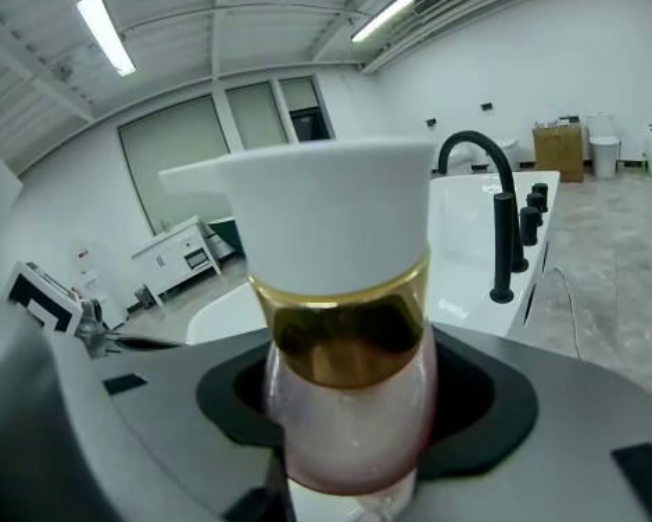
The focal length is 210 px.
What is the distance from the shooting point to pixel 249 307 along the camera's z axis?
76.7cm

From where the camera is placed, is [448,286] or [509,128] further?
[509,128]

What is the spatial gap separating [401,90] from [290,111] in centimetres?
230.0

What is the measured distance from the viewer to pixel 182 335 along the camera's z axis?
1820 millimetres

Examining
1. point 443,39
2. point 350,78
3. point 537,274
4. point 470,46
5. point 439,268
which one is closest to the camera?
point 537,274

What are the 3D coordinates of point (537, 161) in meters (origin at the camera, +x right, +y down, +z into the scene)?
(2.442, -1.094, 1.509)

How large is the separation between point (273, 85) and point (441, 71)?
116.96 inches

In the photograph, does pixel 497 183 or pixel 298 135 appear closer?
pixel 497 183

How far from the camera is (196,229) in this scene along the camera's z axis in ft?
8.620

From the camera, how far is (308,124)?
3556 millimetres

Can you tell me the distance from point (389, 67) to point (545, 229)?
481.8 centimetres

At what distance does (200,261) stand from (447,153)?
3099 millimetres

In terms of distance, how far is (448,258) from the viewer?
3.618ft

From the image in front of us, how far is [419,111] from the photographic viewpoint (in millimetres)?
3185

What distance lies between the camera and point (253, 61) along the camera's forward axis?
2.443m

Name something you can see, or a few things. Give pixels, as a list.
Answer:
- pink bottle [347, 414]

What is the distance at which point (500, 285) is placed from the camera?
0.280 metres

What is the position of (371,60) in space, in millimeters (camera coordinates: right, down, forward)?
(761, -4153, 3133)
